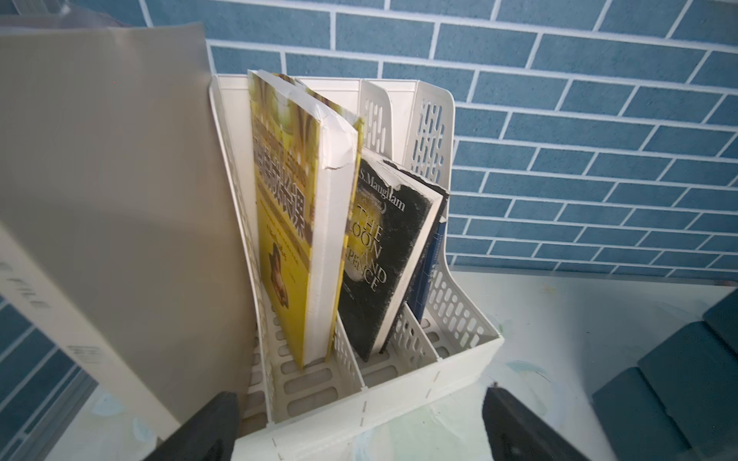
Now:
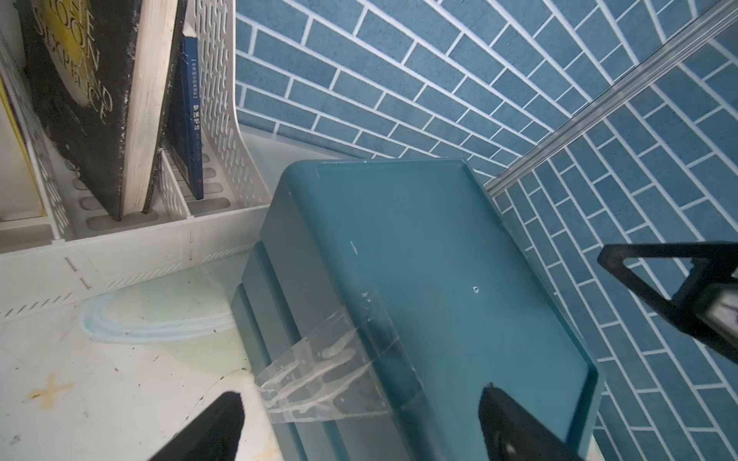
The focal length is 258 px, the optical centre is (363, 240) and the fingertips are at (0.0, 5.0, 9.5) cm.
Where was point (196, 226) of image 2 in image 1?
[444, 366]
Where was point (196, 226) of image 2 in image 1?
[443, 367]
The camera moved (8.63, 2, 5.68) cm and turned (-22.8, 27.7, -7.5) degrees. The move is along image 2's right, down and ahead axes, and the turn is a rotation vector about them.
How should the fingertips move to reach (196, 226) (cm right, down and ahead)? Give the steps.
Match in image 1: (444, 366)
Lens distortion: small
With the camera's turn undone = (444, 366) rotated by (22.8, -27.7, 7.5) degrees = (305, 252)
Disparity in x = 305 - 196 = 109 px
Pixels from centre = 305 - 363 = -58 px
Depth = (focal length * move right - pixels from centre * move ahead) / disparity = (258 * 8.63 - (-58) * 5.68) / 109 = (2226.54 - (-329.44)) / 109 = 2555.98 / 109 = 23.4 cm
Right of the camera = (x - centre x) * depth / focal length = (196 - 363) * 23.4 / 258 = -15.1 cm
Down from the camera = (y - centre y) * depth / focal length = (226 - 240) * 23.4 / 258 = -1.3 cm
Offset = (right, down, depth) - fingertips = (-15.1, -1.3, 23.4) - (0.0, 5.0, 9.5) = (-15.1, -6.3, 13.9) cm
Would closing now pinch that exact spot? no
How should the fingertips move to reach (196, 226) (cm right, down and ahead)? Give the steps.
Match in image 1: (443, 367)
Lens distortion: small
With the camera's turn undone = (443, 367) rotated by (22.8, -27.7, 7.5) degrees = (304, 253)
Disparity in x = 304 - 196 = 108 px
Pixels from centre = 304 - 363 = -59 px
Depth = (focal length * move right - pixels from centre * move ahead) / disparity = (258 * 8.63 - (-59) * 5.68) / 108 = (2226.54 - (-335.12)) / 108 = 2561.66 / 108 = 23.7 cm
Right of the camera = (x - centre x) * depth / focal length = (196 - 363) * 23.7 / 258 = -15.3 cm
Down from the camera = (y - centre y) * depth / focal length = (226 - 240) * 23.7 / 258 = -1.3 cm
Offset = (right, down, depth) - fingertips = (-15.3, -1.3, 23.7) - (0.0, 5.0, 9.5) = (-15.3, -6.3, 14.2) cm
Would closing now pinch that exact spot? no
